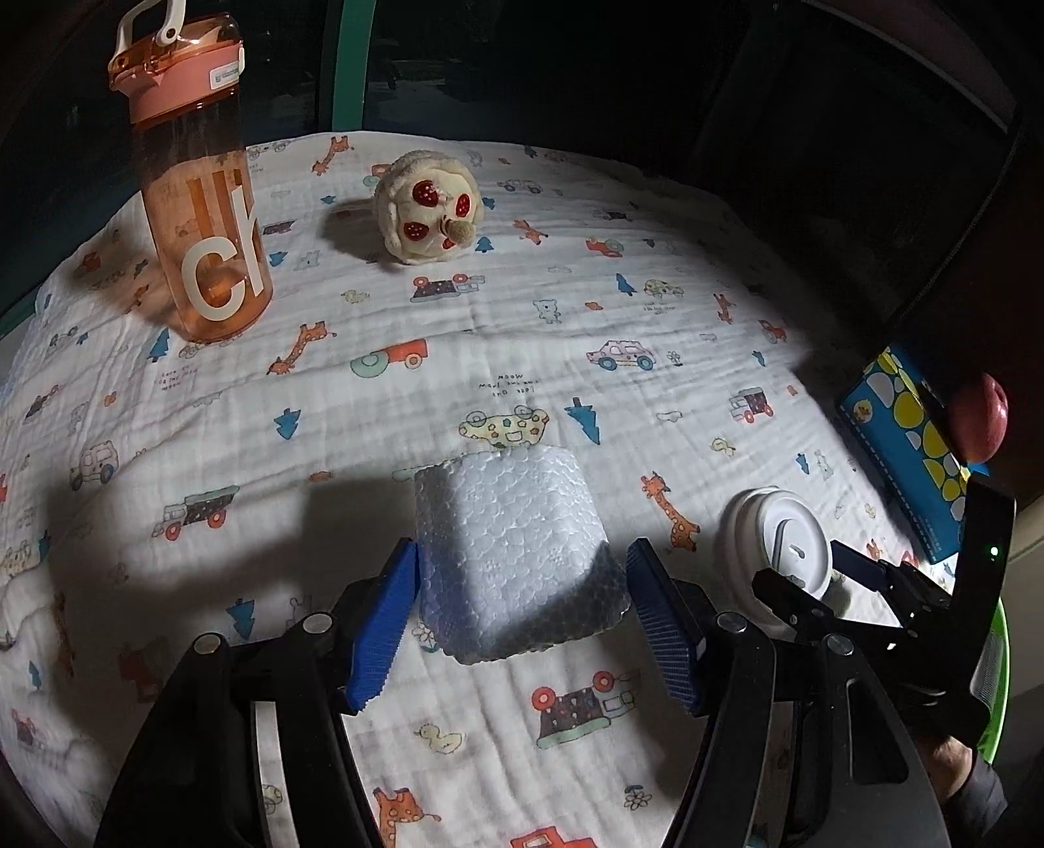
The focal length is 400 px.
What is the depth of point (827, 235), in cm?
44.7
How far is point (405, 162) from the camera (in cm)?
22.7
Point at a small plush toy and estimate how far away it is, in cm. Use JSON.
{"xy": [425, 201], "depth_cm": 23.0}
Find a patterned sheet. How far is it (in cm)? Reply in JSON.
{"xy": [183, 490], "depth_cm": 15.3}
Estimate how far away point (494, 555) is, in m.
0.106
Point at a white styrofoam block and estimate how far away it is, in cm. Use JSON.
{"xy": [520, 572], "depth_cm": 10.4}
